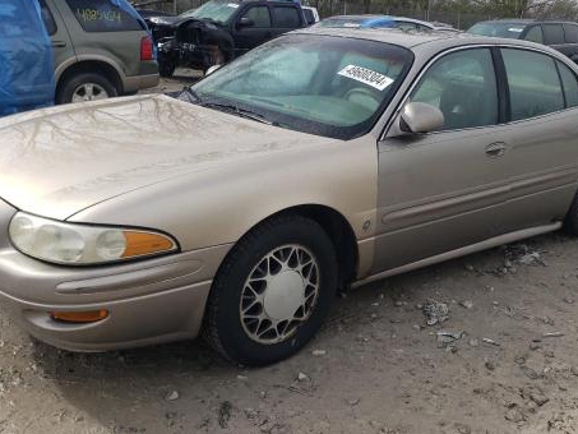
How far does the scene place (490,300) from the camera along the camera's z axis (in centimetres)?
390

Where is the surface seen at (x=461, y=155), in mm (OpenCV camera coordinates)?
(956, -344, 3627)

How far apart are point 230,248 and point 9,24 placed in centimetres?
580

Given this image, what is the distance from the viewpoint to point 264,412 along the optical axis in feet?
9.07

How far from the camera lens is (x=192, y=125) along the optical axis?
336 centimetres

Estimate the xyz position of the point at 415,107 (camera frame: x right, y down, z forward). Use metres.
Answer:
(0.63, -0.55, 3.28)

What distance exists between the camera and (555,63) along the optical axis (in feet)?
14.8

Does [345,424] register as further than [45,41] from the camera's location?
No

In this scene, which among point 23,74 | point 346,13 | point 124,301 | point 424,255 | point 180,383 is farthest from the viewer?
point 346,13

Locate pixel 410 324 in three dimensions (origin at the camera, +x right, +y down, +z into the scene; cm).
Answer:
(65, 58, 356)

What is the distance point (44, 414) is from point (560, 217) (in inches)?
143

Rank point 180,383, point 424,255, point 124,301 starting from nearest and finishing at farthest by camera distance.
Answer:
1. point 124,301
2. point 180,383
3. point 424,255

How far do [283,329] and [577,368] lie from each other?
1457mm

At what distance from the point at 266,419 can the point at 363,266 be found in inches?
38.6

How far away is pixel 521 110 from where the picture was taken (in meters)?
4.09

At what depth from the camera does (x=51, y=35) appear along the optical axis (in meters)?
7.61

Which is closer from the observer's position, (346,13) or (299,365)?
(299,365)

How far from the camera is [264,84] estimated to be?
12.7ft

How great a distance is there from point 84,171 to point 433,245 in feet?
6.42

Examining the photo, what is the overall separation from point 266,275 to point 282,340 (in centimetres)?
37

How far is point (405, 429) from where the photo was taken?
8.89 feet

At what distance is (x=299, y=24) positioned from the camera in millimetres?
14258
